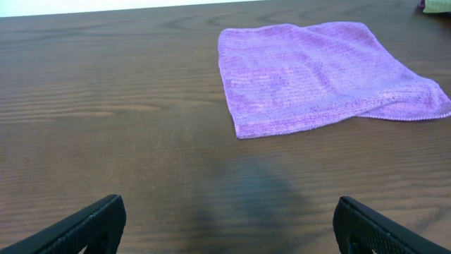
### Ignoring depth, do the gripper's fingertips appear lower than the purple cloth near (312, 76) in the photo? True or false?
True.

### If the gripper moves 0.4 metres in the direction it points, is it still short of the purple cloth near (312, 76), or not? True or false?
False.

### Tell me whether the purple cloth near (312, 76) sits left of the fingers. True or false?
False.

